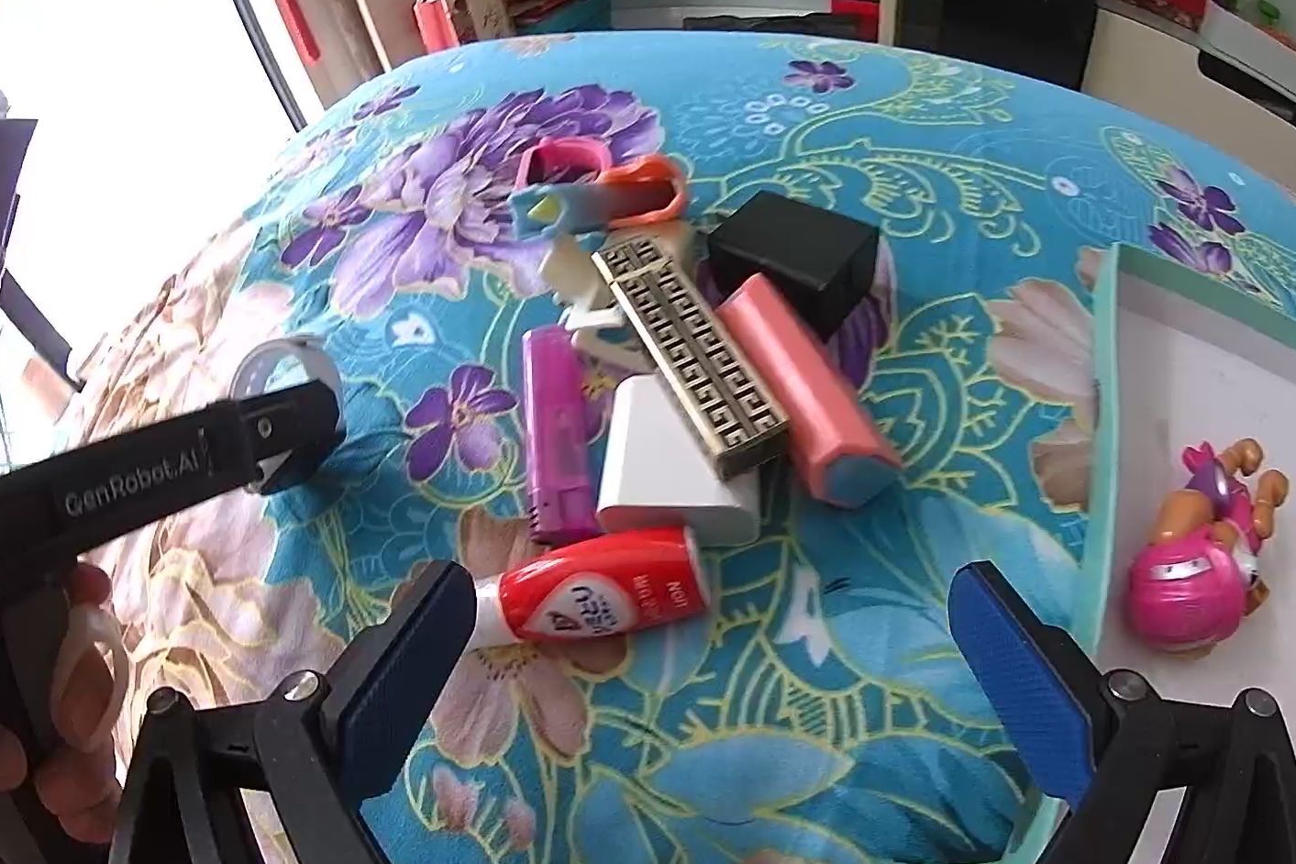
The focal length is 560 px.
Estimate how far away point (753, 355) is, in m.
0.149
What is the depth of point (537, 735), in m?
0.126
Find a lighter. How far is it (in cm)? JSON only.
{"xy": [556, 436], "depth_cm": 16.9}
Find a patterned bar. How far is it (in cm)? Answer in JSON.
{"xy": [693, 353], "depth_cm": 14.2}
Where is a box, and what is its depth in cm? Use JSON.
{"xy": [794, 261], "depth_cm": 18.0}
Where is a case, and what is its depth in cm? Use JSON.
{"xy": [808, 390], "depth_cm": 13.8}
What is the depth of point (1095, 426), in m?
0.159
